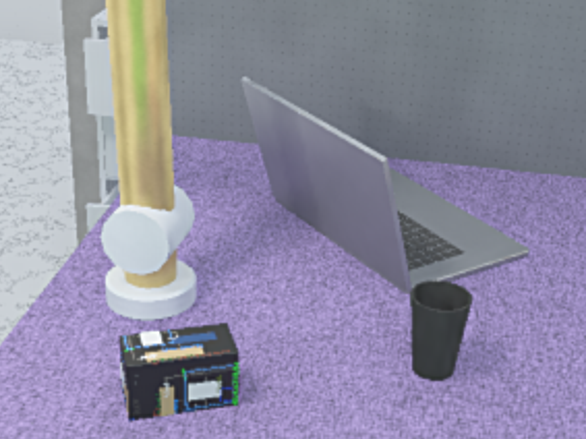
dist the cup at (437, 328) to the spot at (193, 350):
0.9 feet
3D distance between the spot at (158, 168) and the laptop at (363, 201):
0.9 feet
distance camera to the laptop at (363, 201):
4.4 feet
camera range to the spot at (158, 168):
4.0 feet
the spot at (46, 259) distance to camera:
9.3 feet
